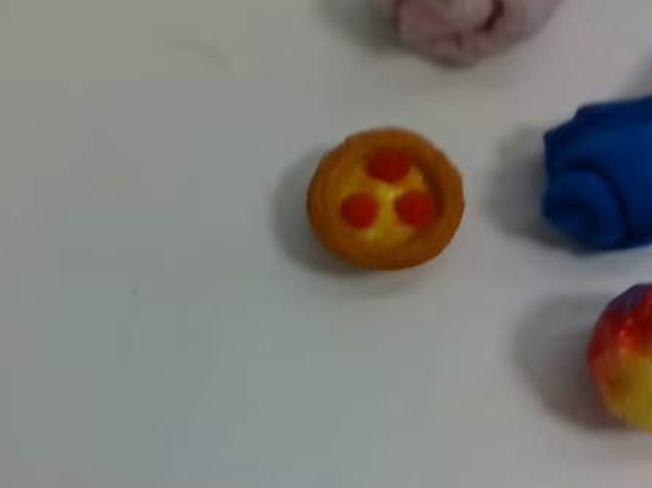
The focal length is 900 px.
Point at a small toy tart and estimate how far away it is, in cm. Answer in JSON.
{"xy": [386, 194], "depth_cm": 41.7}
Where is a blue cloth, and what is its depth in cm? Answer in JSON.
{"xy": [633, 164], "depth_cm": 38.8}
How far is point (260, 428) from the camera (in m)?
0.418
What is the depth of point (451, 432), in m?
0.415
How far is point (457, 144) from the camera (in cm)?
46.0
